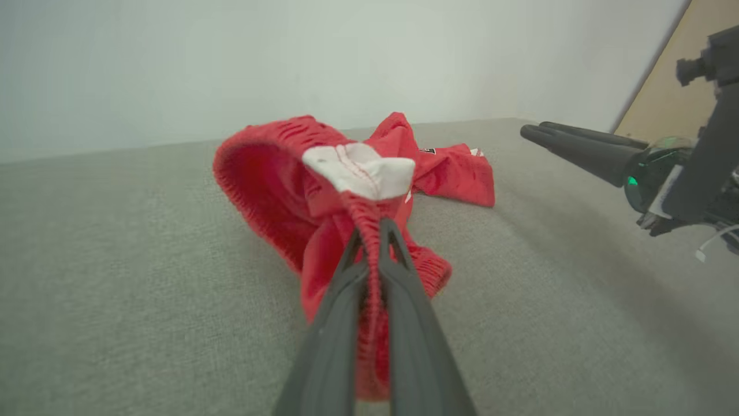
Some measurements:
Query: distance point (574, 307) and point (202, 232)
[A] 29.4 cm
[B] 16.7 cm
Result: A
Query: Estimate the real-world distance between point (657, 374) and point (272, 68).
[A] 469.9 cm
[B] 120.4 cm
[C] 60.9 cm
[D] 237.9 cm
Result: C
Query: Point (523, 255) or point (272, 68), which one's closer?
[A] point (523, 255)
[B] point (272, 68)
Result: A
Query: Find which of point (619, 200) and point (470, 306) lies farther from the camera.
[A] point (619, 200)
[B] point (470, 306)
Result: A
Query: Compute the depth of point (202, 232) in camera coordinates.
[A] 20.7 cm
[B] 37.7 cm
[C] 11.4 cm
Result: A
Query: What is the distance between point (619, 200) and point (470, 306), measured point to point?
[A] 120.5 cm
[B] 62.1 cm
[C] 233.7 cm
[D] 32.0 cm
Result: D
